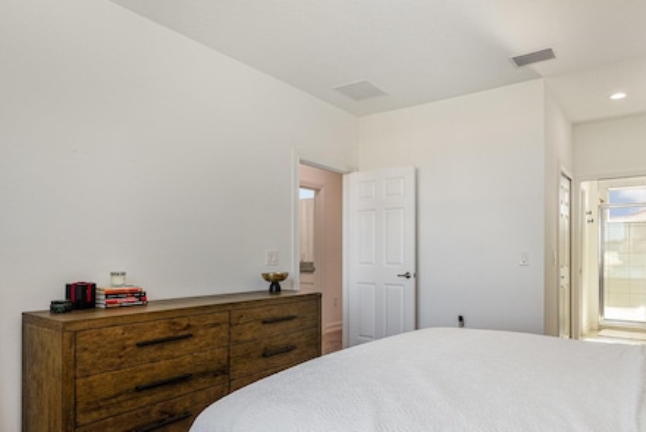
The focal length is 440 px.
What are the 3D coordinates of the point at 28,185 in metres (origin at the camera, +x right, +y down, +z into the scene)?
(-1.50, -0.14, 2.49)

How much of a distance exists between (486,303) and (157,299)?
105 inches

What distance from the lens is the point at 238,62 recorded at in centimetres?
362

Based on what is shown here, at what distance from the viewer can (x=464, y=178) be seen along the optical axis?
4.05m

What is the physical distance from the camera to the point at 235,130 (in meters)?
3.57

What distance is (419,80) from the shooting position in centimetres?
380

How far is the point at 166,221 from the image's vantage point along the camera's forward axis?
3.06 m

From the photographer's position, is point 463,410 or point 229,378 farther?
point 229,378

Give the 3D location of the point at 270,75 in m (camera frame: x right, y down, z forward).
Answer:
(-0.41, -1.15, 3.85)

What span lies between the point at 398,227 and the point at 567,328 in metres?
2.27

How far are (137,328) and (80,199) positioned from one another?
87 centimetres

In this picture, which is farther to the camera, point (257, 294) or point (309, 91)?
point (309, 91)

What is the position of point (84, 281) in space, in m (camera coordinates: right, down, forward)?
(-1.32, 0.38, 2.63)

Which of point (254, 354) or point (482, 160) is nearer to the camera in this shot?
point (254, 354)

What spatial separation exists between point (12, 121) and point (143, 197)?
737mm

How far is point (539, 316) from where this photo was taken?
3474mm

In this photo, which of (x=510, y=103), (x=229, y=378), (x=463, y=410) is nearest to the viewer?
(x=463, y=410)

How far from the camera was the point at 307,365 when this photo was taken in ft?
5.26

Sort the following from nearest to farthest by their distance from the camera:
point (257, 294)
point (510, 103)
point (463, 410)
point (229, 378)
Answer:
point (463, 410), point (229, 378), point (257, 294), point (510, 103)

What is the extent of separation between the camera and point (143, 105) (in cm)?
300

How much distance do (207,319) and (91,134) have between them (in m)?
1.25

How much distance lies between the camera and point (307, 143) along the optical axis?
13.7ft

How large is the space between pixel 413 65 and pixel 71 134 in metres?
2.38
